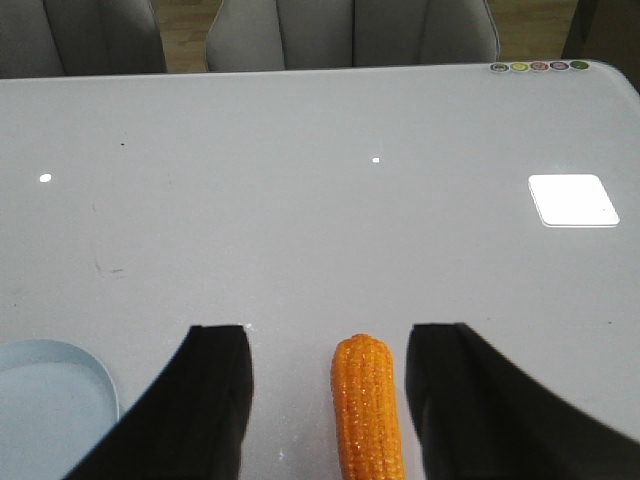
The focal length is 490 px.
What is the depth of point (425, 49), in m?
0.84
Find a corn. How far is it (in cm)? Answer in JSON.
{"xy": [369, 405], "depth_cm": 33.0}
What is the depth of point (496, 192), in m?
0.54
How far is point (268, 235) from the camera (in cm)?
50.9
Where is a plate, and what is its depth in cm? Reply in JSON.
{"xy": [50, 401], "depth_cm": 39.0}
